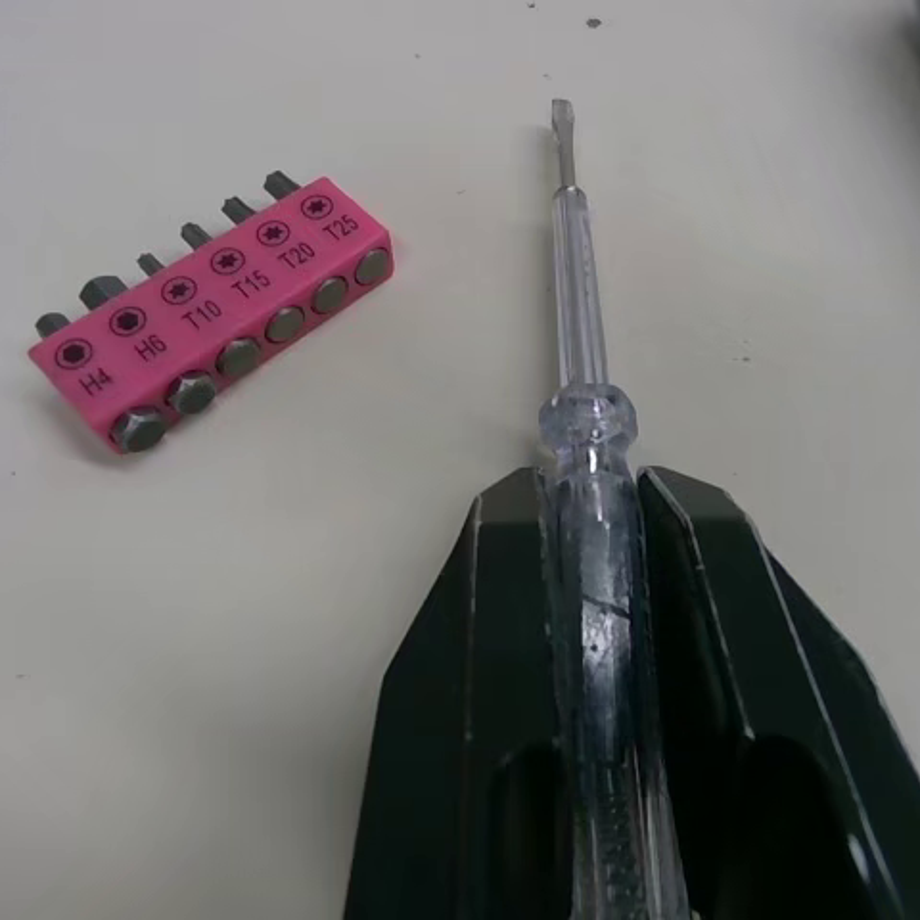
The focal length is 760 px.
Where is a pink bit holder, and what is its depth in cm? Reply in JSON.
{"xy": [213, 309], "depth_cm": 11.7}
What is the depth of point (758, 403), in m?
0.122
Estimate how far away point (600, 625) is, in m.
0.080
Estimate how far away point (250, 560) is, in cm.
10.8
